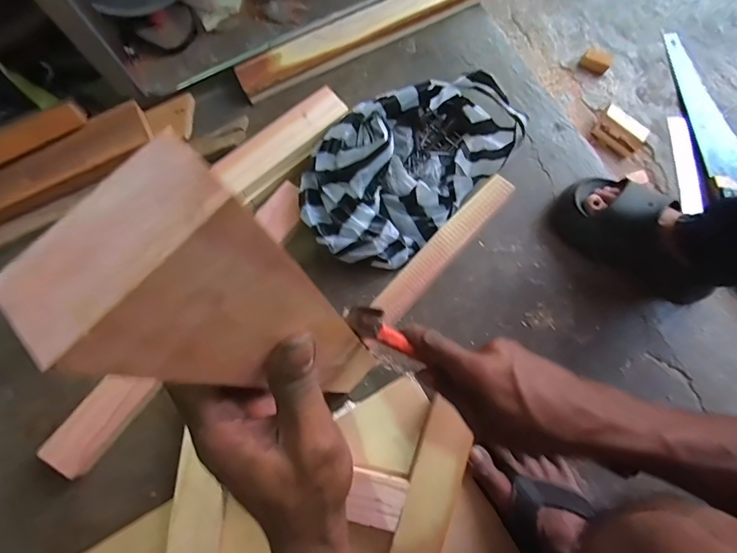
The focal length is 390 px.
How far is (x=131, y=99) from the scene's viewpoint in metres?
0.60

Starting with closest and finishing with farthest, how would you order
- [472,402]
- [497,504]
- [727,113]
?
[472,402], [497,504], [727,113]

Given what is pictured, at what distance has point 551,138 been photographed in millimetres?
651

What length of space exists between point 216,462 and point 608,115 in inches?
35.58

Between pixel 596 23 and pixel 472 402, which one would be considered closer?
pixel 472 402

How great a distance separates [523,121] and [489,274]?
0.22m

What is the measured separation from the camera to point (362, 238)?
55.0 cm

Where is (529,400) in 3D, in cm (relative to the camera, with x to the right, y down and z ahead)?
(11.3, 8.7, 27.6)

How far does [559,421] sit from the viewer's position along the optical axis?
0.27 metres

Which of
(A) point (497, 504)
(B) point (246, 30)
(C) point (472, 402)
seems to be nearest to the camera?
(C) point (472, 402)

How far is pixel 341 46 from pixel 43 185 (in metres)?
0.52

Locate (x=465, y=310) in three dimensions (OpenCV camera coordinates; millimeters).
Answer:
(145, 51, 587)

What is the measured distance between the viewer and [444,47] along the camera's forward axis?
0.69m

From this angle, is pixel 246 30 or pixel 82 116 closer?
pixel 82 116

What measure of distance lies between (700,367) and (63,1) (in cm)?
96.4

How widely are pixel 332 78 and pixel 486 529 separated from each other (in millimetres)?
708

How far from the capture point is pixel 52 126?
57.5cm

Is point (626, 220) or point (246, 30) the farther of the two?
point (246, 30)

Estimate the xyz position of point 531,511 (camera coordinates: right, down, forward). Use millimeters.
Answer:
(195, 281, 471)

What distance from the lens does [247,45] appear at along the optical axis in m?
0.65

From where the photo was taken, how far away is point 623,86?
0.83m

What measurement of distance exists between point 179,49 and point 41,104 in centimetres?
22.4

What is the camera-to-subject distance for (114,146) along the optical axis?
589 millimetres
